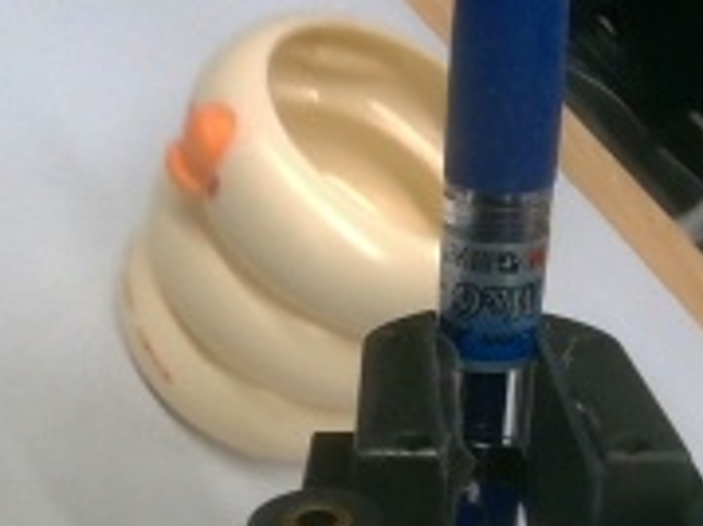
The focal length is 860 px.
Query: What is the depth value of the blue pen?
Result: approximately 76 millimetres
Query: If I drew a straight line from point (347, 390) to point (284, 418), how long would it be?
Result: approximately 24 millimetres
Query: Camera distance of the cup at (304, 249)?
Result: approximately 193 millimetres
